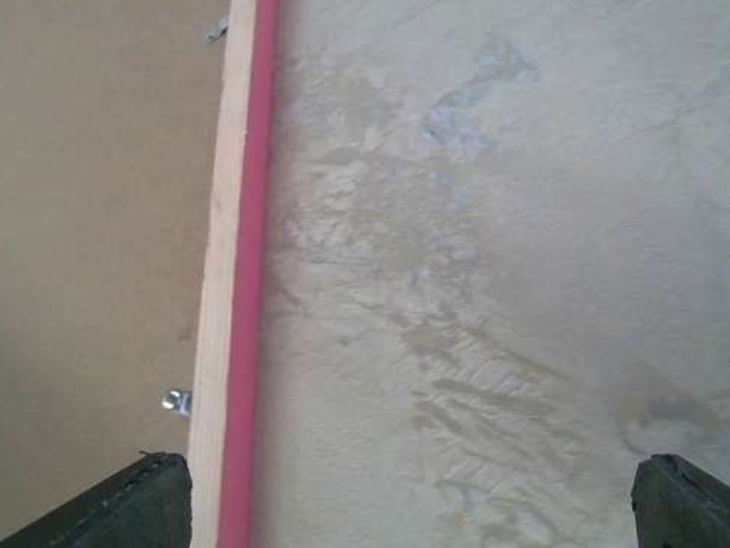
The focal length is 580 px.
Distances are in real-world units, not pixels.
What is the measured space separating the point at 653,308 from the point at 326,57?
0.18m

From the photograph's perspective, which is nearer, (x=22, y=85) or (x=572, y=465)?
(x=572, y=465)

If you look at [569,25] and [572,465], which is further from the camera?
[569,25]

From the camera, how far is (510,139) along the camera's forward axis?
0.23m

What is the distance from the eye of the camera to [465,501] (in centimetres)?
18.3

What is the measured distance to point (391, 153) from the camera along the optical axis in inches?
9.61

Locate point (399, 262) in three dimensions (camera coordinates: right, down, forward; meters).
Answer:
(0.013, -0.004, 0.224)

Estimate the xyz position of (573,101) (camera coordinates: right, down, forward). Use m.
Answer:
(0.082, -0.068, 0.224)

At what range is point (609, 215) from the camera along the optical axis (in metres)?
0.20

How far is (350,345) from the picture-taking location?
0.714ft

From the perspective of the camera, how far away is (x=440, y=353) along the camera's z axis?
0.20 metres

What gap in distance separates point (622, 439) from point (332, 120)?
0.18 m

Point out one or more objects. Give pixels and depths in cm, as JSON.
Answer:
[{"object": "backing board", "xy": [67, 202], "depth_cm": 29.9}]

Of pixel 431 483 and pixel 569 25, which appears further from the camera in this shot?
pixel 569 25

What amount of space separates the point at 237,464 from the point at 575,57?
0.20 meters

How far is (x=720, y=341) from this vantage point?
6.87 inches

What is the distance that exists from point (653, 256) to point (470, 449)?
91 millimetres

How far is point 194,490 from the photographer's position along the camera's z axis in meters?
0.20
